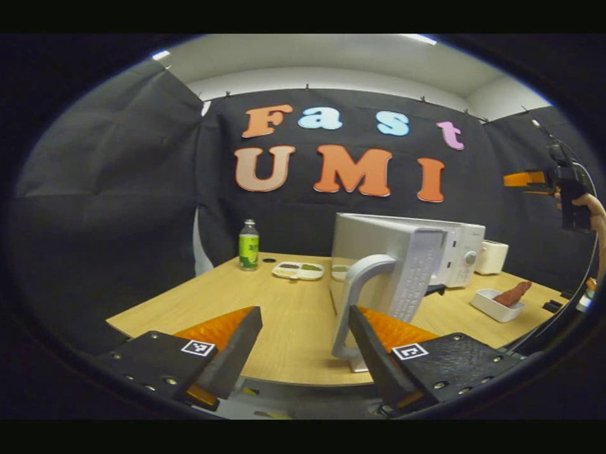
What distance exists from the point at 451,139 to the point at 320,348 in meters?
1.348

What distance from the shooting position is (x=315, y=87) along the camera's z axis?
1022mm

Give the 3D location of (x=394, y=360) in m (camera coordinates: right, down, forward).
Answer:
(0.044, 0.074, 0.070)

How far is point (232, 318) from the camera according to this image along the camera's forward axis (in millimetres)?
125

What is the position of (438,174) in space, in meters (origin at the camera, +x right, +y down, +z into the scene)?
(0.747, -0.332, 0.902)

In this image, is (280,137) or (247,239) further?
(280,137)

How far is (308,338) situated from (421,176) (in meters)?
1.024

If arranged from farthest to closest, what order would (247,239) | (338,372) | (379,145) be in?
(379,145), (247,239), (338,372)

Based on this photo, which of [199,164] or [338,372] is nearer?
[338,372]

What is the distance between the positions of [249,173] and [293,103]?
0.555 metres

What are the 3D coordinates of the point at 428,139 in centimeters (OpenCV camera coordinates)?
(70.9, -56.8, 88.5)

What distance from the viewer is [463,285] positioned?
502 millimetres

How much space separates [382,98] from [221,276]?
1303mm

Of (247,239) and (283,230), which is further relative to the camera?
(283,230)

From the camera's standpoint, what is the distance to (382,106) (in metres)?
0.903

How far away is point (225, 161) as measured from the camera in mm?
1053

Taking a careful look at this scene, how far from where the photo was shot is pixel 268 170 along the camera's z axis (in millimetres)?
1014

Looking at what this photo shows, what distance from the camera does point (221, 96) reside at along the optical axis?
1080 millimetres

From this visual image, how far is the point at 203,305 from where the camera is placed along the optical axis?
379 millimetres

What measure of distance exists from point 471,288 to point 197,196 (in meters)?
1.429

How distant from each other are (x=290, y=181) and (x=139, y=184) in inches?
29.19

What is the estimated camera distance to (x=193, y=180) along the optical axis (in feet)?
3.469

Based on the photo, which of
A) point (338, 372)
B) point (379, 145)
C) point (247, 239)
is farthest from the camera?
point (379, 145)
